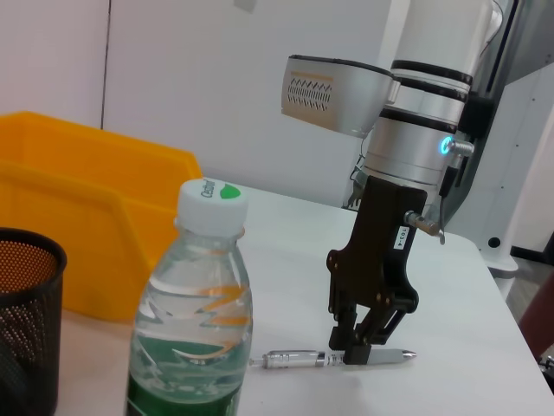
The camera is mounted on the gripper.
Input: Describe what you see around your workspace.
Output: A silver robot arm with a black gripper is reaching down to a pen on a white table. A clear plastic bottle with a green label stands in the foreground, with a black mesh container and a yellow-orange bin to its left. A pale wall is behind the table.
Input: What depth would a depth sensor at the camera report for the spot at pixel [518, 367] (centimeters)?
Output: approximately 48.6cm
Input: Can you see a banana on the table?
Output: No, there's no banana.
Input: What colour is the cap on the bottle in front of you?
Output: The bottle's cap is white with a green mark on it.
